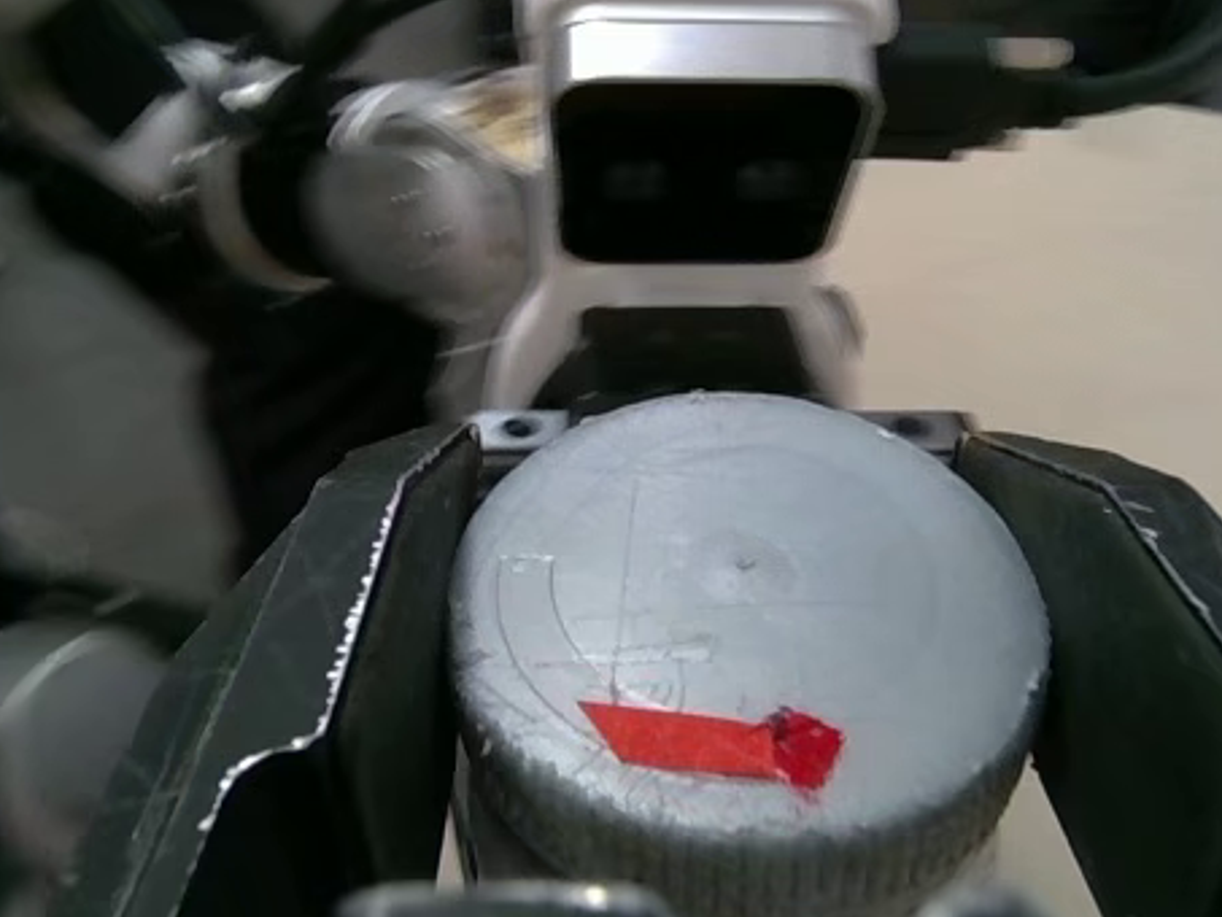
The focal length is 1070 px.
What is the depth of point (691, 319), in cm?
16.1
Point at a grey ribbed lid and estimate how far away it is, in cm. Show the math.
Position in the image: (743, 659)
Edges: (454, 662), (1048, 662)
Size in pixels = 1048 − 454 = 594 px
Real size ≈ 4.3 cm
Depth = focal length × real size ÷ size in pixels = 1070 × 4.3 ÷ 594 = 7.7 cm
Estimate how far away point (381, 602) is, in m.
0.07
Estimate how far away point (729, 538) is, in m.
0.09
